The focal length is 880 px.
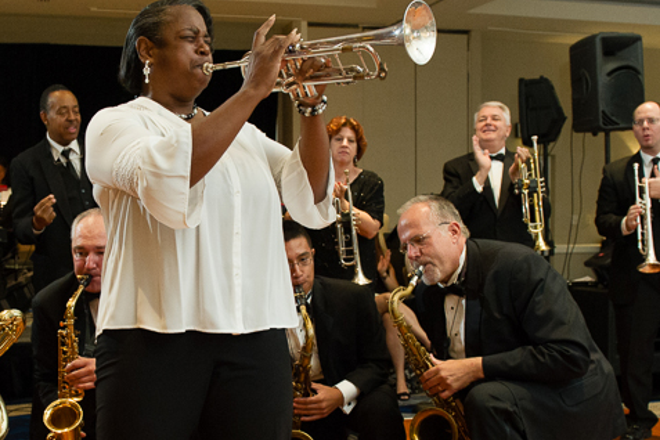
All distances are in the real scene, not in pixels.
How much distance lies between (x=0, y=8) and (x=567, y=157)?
6355mm

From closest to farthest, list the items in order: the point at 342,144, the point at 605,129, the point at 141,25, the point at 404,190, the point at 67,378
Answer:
the point at 141,25, the point at 67,378, the point at 342,144, the point at 605,129, the point at 404,190

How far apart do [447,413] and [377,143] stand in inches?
260

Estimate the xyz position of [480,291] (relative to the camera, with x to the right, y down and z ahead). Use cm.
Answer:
(45, 22, 276)

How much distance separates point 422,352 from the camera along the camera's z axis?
2873 millimetres

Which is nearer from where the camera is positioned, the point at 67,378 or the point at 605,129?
the point at 67,378

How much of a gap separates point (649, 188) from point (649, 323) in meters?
0.65

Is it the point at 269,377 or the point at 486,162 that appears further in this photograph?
the point at 486,162

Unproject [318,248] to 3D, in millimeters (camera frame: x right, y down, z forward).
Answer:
(-60, 142, 4391)

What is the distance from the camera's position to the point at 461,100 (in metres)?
9.59

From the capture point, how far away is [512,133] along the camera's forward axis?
365 inches

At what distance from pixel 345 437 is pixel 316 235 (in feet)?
5.33

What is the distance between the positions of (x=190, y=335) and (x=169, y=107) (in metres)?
0.48

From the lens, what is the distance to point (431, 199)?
113 inches

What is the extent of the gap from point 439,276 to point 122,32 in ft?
24.1

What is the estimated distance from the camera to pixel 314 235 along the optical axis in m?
4.43

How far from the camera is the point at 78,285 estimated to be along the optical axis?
3.06m

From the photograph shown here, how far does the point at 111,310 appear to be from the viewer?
5.85ft

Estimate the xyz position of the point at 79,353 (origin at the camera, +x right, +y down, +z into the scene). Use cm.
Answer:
(-88, 47, 299)

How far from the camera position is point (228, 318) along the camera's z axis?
1766 millimetres

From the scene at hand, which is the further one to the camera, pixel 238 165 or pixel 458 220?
pixel 458 220

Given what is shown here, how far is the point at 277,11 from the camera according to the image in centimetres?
842

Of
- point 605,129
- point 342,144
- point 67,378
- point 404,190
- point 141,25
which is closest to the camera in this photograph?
point 141,25
